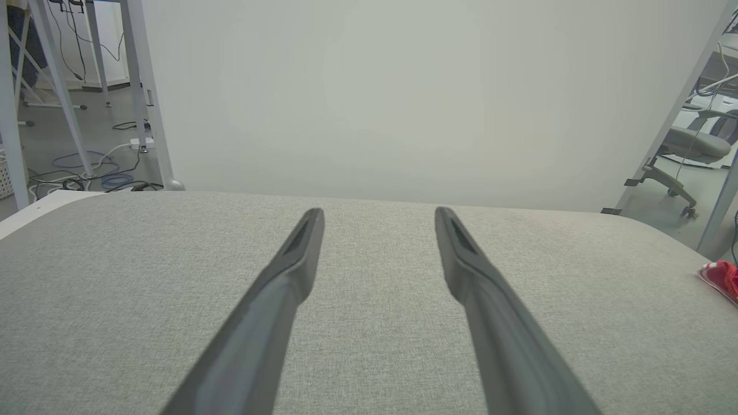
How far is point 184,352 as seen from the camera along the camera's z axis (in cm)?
20.9

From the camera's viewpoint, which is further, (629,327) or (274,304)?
(629,327)

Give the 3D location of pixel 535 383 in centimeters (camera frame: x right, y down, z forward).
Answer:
(3.1, 3.5, 5.2)

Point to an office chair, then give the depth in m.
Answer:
(686, 144), 1.411 m

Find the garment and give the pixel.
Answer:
[720,277]

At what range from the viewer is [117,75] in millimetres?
2161

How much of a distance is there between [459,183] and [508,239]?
12.65 inches

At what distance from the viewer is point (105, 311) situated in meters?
0.23

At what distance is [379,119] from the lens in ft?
2.07

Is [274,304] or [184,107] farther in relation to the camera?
[184,107]

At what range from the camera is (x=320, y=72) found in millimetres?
581

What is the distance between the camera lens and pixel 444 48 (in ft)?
1.86

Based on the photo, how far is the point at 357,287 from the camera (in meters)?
0.29

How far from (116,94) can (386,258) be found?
2.85m

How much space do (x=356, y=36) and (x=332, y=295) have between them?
1.637 feet

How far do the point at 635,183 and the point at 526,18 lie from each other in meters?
0.55

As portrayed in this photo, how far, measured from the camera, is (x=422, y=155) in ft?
2.22

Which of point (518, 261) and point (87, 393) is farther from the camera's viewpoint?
point (518, 261)

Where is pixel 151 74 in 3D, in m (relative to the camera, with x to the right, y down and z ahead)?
(-0.455, -0.257, 0.570)
